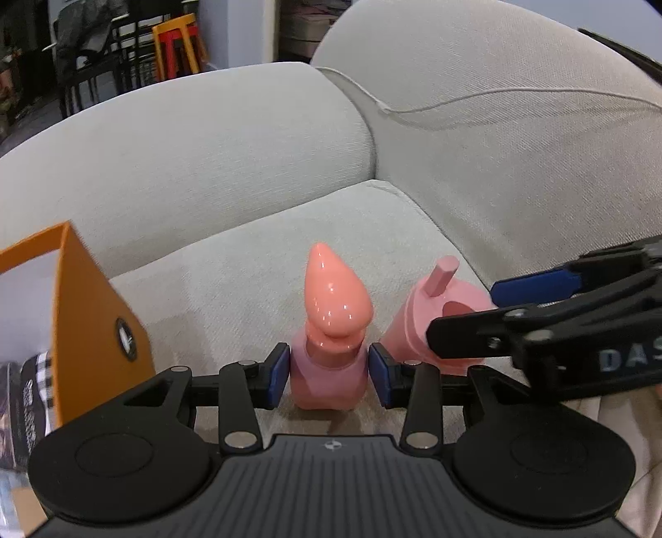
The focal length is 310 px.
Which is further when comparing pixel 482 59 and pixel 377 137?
pixel 377 137

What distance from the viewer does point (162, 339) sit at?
0.189 metres

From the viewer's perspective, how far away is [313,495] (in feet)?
0.155

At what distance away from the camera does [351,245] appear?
253mm

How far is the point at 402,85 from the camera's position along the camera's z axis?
27.5cm

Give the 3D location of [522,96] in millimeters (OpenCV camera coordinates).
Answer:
(148, -153, 185)

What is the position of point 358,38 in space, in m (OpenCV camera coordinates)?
(0.022, -0.324, 0.312)

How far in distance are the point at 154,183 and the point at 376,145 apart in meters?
0.243

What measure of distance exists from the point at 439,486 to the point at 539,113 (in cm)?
25.7

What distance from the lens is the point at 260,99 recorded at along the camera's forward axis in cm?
31.1

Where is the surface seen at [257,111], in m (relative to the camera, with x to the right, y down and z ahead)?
(-0.097, -0.198, 0.307)

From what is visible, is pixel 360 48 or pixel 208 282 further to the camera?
pixel 360 48

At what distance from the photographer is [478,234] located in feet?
0.803

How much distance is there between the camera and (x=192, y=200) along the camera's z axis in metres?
0.275

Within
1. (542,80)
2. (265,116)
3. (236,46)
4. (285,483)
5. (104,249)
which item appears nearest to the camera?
(285,483)

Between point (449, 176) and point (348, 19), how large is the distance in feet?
1.005

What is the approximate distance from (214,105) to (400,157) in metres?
0.219

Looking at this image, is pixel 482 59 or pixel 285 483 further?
pixel 482 59

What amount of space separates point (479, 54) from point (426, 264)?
20.8cm

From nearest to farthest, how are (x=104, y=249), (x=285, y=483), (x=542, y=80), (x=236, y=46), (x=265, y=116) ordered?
(x=285, y=483) → (x=542, y=80) → (x=104, y=249) → (x=265, y=116) → (x=236, y=46)

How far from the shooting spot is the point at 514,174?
20.8 centimetres

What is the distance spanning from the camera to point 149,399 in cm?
7.5

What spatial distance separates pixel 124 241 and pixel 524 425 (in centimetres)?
32.8
